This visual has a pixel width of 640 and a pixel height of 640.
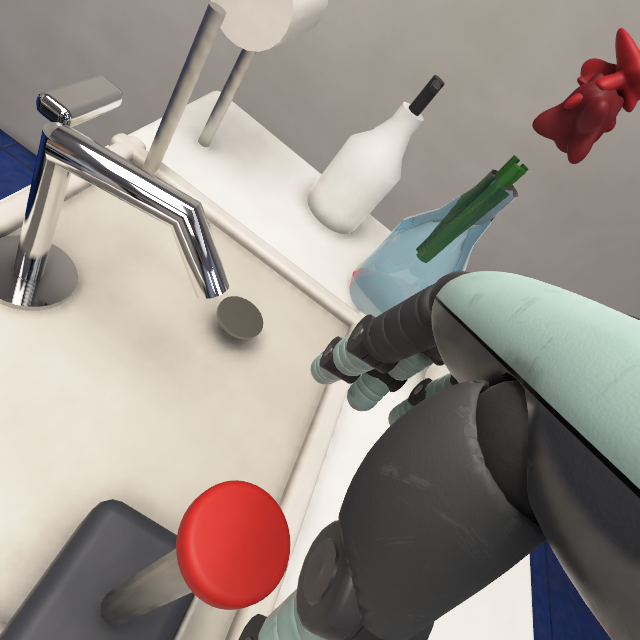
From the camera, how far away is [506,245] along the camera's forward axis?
1400 millimetres

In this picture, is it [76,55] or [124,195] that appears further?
[76,55]

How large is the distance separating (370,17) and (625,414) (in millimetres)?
1332

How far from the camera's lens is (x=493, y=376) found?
0.08 metres

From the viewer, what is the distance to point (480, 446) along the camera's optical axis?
7.3 cm

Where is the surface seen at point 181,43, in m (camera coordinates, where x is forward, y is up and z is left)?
(1.319, 0.778, 0.389)

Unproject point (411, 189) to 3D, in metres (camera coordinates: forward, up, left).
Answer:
(1.381, 0.384, -0.269)

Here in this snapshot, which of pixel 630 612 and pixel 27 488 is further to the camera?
pixel 27 488

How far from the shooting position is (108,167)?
357 mm

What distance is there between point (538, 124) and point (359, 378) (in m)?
0.52

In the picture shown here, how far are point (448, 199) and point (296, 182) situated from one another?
62.7cm

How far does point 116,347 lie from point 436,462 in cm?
47.4

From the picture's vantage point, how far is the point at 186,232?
1.206 ft

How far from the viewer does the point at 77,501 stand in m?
0.39

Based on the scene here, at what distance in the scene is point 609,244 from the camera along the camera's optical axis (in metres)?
1.31

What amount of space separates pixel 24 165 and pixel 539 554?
2.57 m

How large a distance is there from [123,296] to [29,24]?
55.22 inches

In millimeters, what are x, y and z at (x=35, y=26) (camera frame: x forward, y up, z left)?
(1414, 884, 857)

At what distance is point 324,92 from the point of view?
128.8 centimetres

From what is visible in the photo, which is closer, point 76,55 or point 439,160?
point 439,160

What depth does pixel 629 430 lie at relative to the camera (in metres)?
0.05

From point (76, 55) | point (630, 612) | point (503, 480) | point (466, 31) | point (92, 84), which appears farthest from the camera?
point (76, 55)

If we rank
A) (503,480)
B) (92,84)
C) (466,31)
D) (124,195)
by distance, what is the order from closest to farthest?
(503,480), (124,195), (92,84), (466,31)
